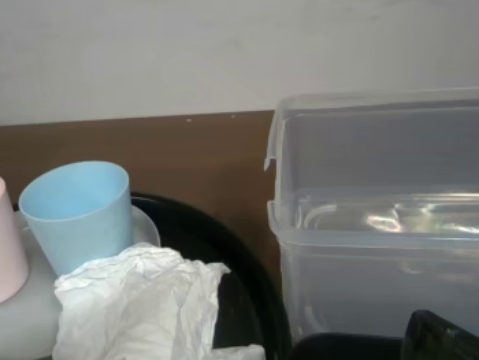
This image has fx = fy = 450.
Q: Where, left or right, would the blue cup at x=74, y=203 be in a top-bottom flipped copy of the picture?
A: left
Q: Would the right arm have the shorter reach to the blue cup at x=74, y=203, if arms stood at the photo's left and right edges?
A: no
